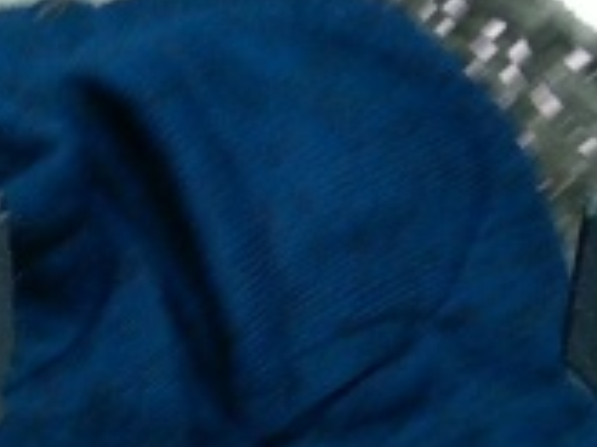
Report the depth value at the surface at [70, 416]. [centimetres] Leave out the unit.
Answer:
14.8
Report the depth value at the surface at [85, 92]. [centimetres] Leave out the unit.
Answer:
15.8
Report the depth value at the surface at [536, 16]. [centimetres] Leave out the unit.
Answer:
18.3
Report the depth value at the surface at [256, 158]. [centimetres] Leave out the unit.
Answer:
16.8
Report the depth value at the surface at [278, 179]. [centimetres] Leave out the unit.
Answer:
16.9
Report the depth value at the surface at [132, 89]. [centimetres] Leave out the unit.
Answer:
15.8
